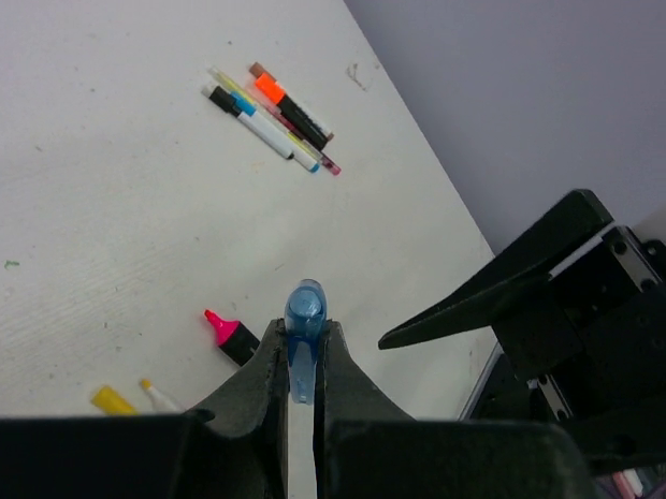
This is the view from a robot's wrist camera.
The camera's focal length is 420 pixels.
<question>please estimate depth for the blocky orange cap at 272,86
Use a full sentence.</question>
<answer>The range from the camera to the blocky orange cap at 272,86 is 47.0cm.</answer>
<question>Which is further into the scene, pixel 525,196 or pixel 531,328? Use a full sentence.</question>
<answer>Comparing pixel 525,196 with pixel 531,328, the object at greater depth is pixel 525,196.</answer>
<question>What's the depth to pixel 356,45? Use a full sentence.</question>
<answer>The z-distance from the camera to pixel 356,45 is 64.8cm.</answer>
